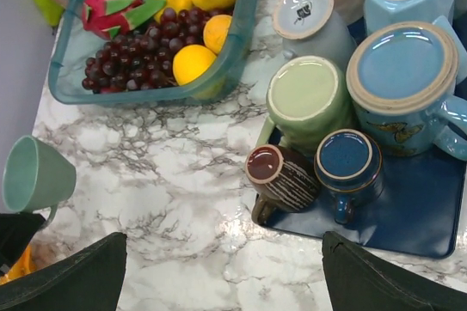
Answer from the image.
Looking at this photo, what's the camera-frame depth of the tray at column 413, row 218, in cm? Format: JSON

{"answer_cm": 34.5}

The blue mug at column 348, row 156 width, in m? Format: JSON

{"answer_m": 0.057}

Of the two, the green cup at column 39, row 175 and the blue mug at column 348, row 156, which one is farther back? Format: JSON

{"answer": "green cup"}

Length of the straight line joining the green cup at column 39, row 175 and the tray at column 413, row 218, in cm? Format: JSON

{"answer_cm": 40.9}

